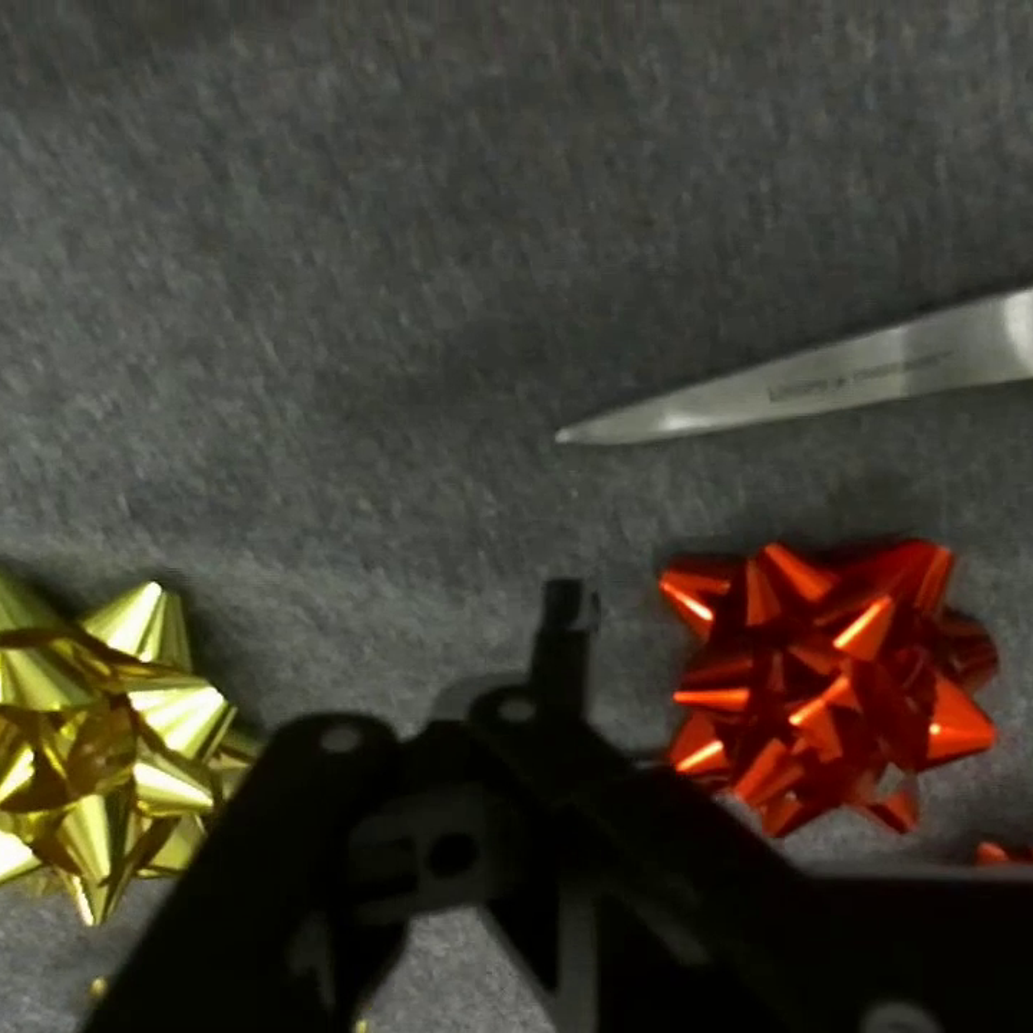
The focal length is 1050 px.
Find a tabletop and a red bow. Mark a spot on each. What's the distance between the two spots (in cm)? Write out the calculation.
Tabletop: pixel (304, 360), depth ~ 16.9 cm
Red bow: pixel (832, 689), depth ~ 17.5 cm
Offset in the image plane ~ 10.1 cm
Depth offset = 17.5 - 16.9 = 0.6 cm
Distance = sqrt(offset in the image plane**2 + depth offset**2) = sqrt(10.1**2 + 0.6**2) = 10.1 cm
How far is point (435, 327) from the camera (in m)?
0.167
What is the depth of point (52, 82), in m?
0.146
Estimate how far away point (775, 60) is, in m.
0.148
